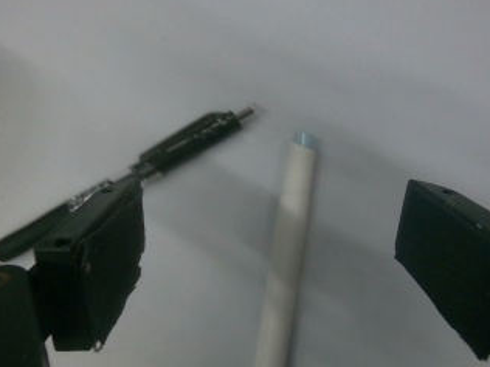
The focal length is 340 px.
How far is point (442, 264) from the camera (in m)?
0.079
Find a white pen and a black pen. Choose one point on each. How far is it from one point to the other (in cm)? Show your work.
White pen: pixel (287, 243), depth ≈ 14.9 cm
Black pen: pixel (141, 166), depth ≈ 15.4 cm
Offset across the image ≈ 7.4 cm
Depth offset = 15.4 - 14.9 = 0.5 cm
Straight-line distance = √(offset across the image² + depth offset²) = √(7.4² + 0.5²) = 7.4 cm
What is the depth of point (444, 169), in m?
0.152
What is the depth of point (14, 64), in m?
0.179
